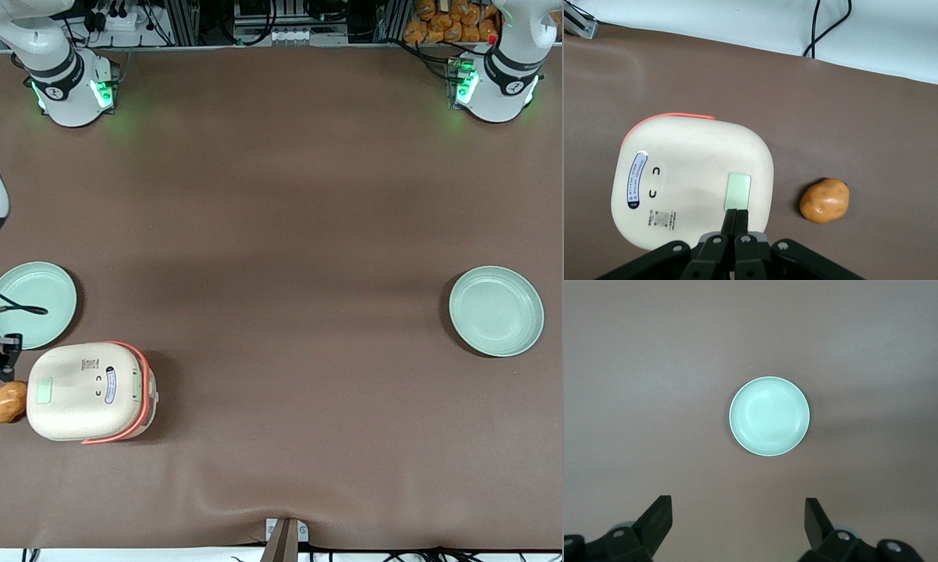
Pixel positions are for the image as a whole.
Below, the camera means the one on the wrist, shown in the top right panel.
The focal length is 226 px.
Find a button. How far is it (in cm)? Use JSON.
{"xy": [738, 192], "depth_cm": 24.6}
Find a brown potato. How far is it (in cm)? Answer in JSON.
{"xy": [824, 200], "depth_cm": 37.3}
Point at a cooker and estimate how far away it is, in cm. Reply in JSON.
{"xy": [692, 180], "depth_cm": 24.9}
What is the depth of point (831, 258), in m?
0.411
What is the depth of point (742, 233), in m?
0.120
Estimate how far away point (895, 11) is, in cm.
47.6
